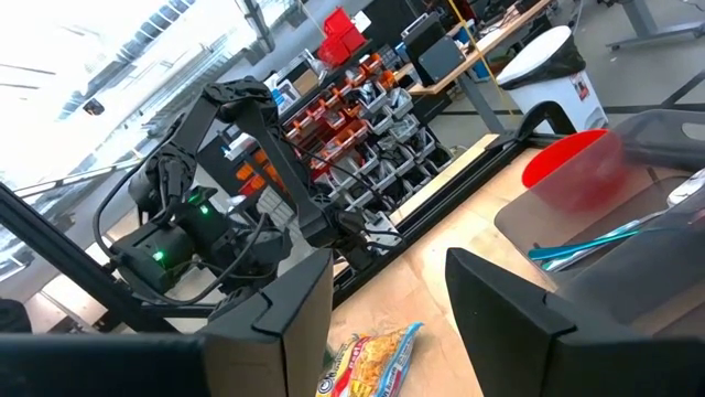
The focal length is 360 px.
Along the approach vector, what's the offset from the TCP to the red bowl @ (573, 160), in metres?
0.285
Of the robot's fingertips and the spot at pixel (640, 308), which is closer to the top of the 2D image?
the robot's fingertips
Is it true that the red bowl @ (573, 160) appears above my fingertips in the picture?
yes
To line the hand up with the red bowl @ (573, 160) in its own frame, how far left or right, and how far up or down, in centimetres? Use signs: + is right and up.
[23.0, -3.9]
